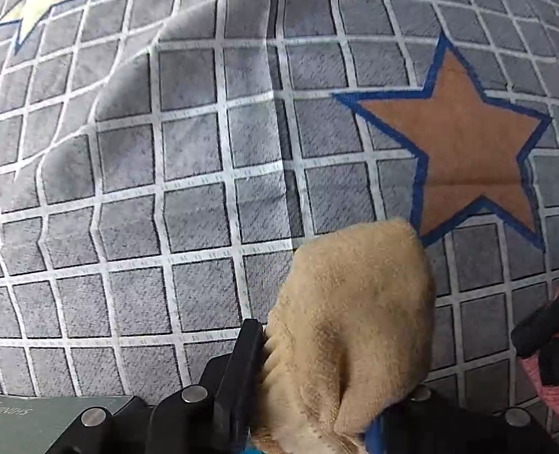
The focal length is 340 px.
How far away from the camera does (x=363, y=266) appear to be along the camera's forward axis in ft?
0.27

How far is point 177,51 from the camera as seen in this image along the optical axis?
0.17 m

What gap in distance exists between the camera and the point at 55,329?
170 millimetres

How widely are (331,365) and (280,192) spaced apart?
11.2 centimetres

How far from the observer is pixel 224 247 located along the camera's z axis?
0.572 feet

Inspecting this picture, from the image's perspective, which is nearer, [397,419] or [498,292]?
[397,419]

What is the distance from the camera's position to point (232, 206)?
17.6 centimetres

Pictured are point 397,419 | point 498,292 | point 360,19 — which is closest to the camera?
point 397,419

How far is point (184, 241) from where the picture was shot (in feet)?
0.57

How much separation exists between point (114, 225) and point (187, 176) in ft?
0.16

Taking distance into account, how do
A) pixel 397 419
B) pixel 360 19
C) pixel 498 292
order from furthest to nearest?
pixel 360 19 → pixel 498 292 → pixel 397 419

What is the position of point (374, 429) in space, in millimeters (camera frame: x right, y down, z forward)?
(23, 50, 71)

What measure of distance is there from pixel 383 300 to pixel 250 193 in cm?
11.2

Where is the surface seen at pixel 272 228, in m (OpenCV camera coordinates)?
(-0.003, 0.001, 0.175)

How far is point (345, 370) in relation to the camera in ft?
0.25

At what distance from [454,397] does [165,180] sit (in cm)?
20.7

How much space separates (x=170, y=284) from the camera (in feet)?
0.56

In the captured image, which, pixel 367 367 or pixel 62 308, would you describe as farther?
pixel 62 308

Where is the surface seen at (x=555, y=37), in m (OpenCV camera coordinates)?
(0.238, -0.174, 0.190)

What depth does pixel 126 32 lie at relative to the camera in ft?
0.63

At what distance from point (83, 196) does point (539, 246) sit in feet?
0.93

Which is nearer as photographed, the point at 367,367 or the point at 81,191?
the point at 367,367

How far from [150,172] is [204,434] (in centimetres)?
14.6
